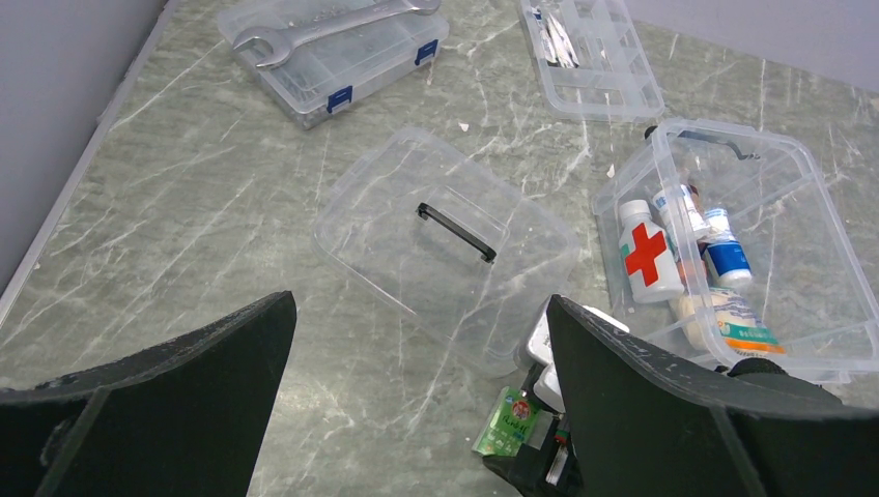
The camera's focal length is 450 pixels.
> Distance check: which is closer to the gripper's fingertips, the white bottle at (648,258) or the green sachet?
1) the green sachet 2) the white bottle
1
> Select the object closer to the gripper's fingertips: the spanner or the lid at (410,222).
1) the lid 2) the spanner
1
